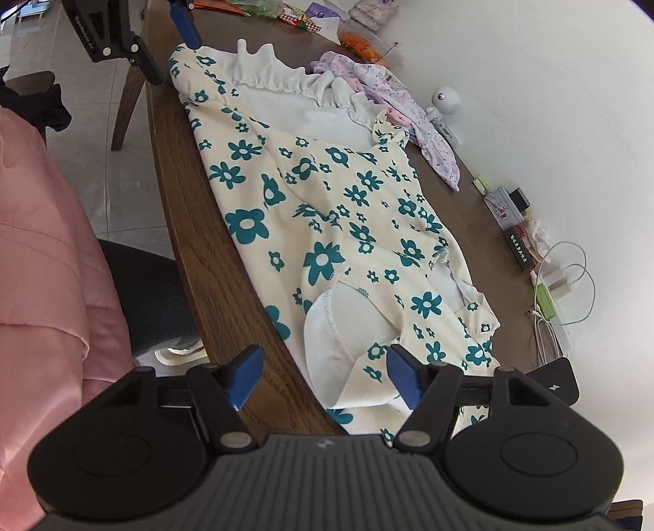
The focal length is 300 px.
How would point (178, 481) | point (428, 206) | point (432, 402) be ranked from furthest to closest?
point (428, 206) > point (432, 402) > point (178, 481)

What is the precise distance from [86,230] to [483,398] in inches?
12.77

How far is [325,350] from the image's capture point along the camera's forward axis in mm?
186

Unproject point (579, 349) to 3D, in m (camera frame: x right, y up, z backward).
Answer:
(0.674, -0.192, -0.589)

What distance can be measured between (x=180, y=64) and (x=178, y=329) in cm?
34.0

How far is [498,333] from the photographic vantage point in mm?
386

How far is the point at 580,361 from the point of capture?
58.6 cm

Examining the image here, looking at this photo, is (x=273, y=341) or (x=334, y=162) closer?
(x=273, y=341)

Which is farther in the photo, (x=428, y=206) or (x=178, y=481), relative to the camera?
(x=428, y=206)

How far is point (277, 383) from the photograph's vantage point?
0.178m

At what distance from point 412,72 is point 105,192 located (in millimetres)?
1163

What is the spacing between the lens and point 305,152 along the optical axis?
0.290 meters

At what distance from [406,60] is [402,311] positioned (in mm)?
983

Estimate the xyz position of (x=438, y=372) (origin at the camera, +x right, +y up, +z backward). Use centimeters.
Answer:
(3.6, -3.0, -9.0)

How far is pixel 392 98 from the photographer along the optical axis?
19.87 inches

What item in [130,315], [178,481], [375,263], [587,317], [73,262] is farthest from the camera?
[587,317]

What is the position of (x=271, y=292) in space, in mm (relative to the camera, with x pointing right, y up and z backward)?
(-36, -10, -196)

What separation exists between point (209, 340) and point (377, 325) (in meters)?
0.134

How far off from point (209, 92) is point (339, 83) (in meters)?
0.295

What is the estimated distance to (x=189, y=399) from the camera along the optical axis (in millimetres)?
70

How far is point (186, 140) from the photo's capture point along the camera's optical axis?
8.90 inches

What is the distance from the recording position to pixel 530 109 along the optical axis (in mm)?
596

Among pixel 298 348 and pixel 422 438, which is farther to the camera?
pixel 298 348
